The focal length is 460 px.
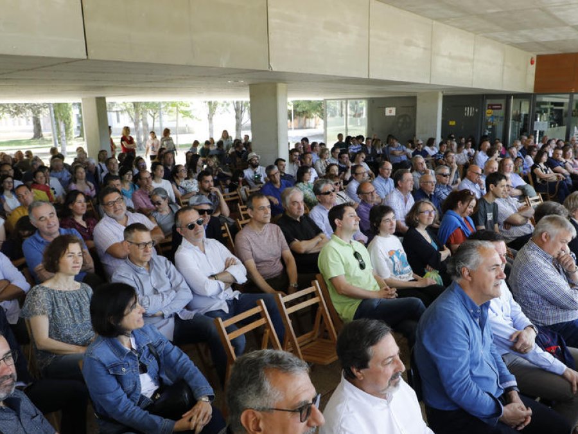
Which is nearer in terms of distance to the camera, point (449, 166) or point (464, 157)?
point (449, 166)

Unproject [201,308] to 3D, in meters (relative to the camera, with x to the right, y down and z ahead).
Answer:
(-0.64, 0.67, 3.31)

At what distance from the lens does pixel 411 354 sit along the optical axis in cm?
236

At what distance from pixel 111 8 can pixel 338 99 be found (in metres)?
17.2

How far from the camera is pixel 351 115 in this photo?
20695 mm

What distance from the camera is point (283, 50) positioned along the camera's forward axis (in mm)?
6325

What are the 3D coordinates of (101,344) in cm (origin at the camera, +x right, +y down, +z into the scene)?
(-87, 59, 211)

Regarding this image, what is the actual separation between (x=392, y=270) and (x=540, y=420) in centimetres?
165

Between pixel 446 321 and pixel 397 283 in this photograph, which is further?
pixel 397 283

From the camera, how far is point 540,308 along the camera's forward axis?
3058mm

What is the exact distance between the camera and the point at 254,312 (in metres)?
2.99

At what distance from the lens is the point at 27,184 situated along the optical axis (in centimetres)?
618

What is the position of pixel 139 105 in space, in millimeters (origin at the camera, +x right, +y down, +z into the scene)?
(-9717, -7237, 29726)

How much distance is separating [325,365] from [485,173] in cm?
548

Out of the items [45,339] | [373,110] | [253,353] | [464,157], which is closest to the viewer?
[253,353]

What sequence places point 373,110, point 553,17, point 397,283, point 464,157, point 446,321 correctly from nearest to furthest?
1. point 446,321
2. point 397,283
3. point 553,17
4. point 464,157
5. point 373,110

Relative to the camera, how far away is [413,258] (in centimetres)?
405

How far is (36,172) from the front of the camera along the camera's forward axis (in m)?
6.85

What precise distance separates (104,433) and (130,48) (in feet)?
12.7

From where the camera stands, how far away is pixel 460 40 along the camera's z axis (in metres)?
10.4

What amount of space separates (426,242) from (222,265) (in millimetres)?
1767

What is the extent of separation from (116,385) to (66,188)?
6768mm

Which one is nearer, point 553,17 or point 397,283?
point 397,283
